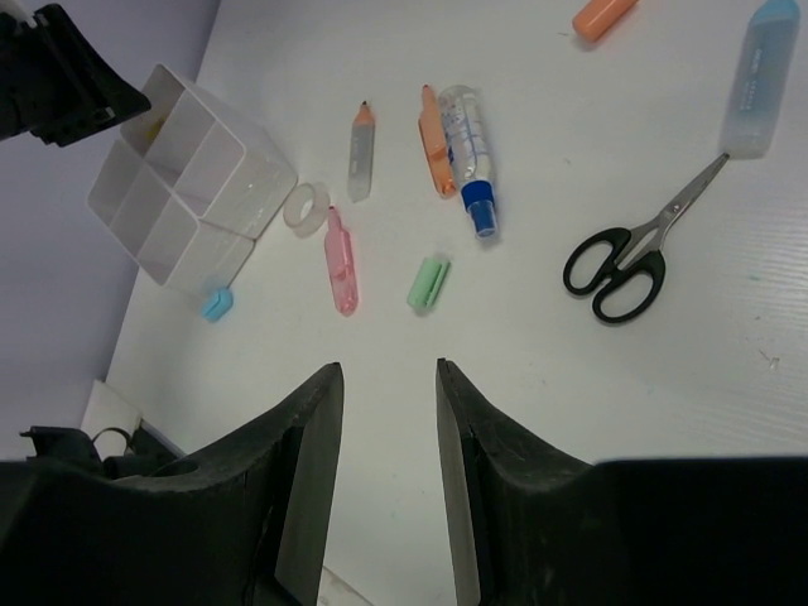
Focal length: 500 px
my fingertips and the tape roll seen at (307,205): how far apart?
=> about 40.4 cm
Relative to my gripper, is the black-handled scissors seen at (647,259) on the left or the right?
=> right
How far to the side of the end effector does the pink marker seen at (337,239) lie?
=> 5.8 cm left
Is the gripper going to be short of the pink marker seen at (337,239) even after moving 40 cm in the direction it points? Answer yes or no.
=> no
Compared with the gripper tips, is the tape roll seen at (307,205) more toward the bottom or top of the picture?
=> top
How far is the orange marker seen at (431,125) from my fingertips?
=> about 32.4 cm
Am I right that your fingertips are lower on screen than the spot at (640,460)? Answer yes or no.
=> no
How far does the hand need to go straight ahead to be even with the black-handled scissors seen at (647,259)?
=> about 13.0 cm
